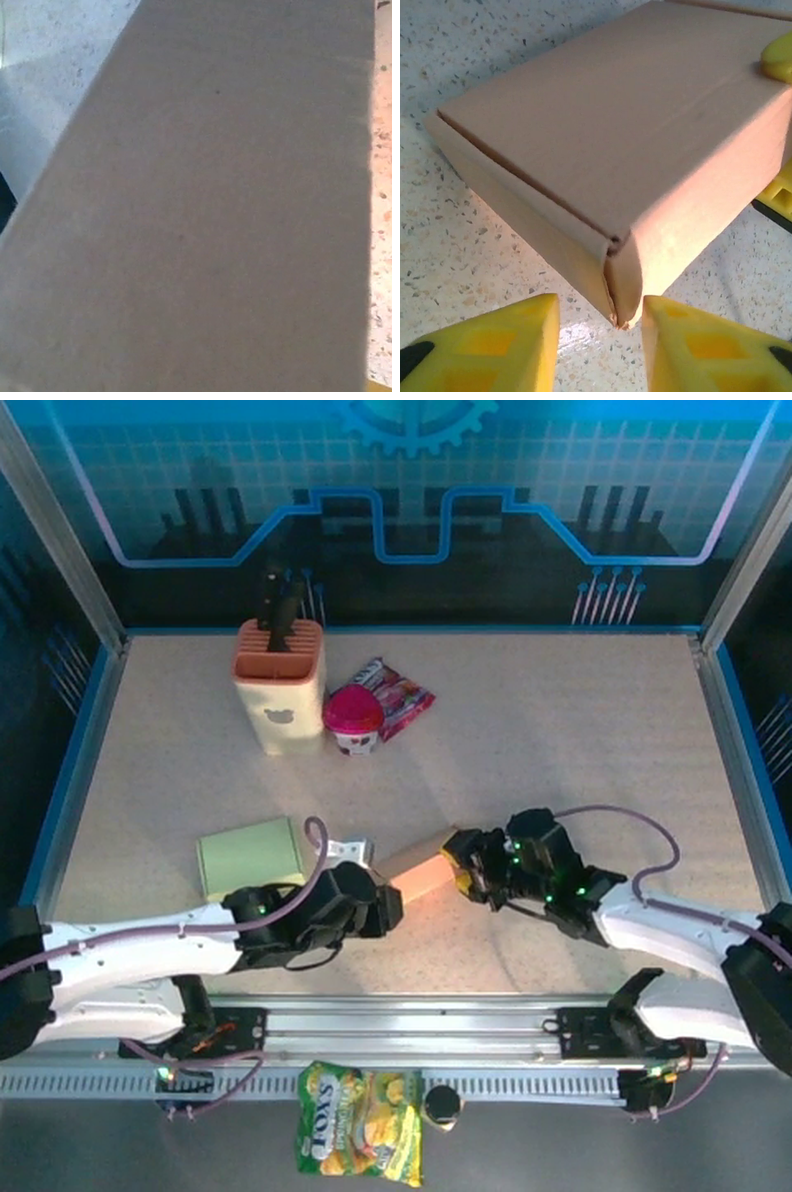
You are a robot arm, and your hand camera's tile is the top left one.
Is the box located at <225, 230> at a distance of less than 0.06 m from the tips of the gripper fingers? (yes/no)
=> yes
